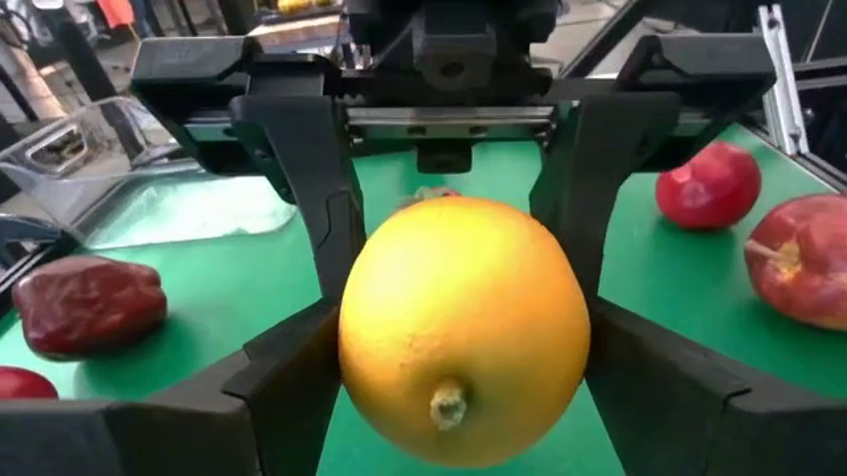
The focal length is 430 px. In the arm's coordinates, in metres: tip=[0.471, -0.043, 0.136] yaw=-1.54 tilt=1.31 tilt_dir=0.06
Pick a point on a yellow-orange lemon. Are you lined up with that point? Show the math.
Yellow-orange lemon: at (463, 332)
Going straight down, the gripper lands at: (466, 316)
Offset right in the picture ~ 0.000 m
Offset up in the picture ~ -0.026 m
Picture right, in the arm's axes = (cos(yaw), sin(yaw)) = (cos(-1.54), sin(-1.54)) = (0.031, -1.000)
Picture up, in the arm's axes = (-sin(yaw), cos(yaw)) = (1.000, 0.031)
Move = offset right * picture right + offset up * picture up = 0.000 * (0.031, -1.000) + (-0.026) * (1.000, 0.031) = (-0.026, -0.001) m
New position = tip + move = (0.471, -0.043) + (-0.026, -0.001) = (0.445, -0.044) m
Length of the move = sqrt((-0.026)**2 + (-0.001)**2) = 0.026 m
Lined up (within 0.02 m)? 0.026 >= 0.02, so no
